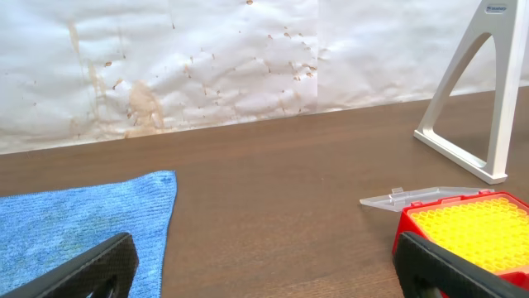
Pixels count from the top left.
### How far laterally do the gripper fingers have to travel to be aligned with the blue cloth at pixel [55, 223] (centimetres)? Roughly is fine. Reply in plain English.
The horizontal offset in the image from the tool tip to the blue cloth at pixel [55, 223] is 29 centimetres to the left.

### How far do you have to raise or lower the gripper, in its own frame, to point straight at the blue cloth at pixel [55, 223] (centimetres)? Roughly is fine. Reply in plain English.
The up/down offset of the blue cloth at pixel [55, 223] from the tool axis, in gripper coordinates, is 17 centimetres down.

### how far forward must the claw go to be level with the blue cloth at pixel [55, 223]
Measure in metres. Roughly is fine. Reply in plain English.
In the gripper's forward direction, the gap from the tips to the blue cloth at pixel [55, 223] measures 0.19 metres.

